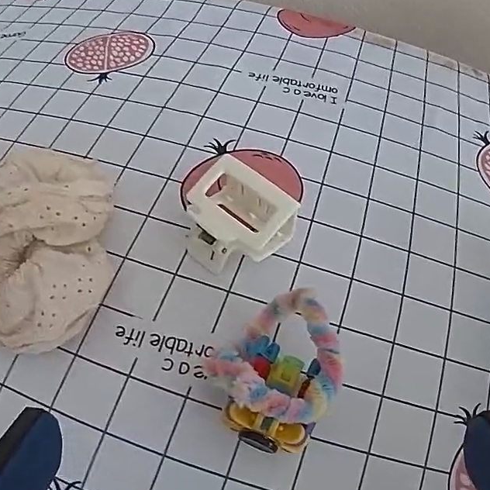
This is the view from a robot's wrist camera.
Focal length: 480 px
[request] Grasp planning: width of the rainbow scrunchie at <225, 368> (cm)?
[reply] 4.4
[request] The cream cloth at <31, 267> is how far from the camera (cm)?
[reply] 19.1
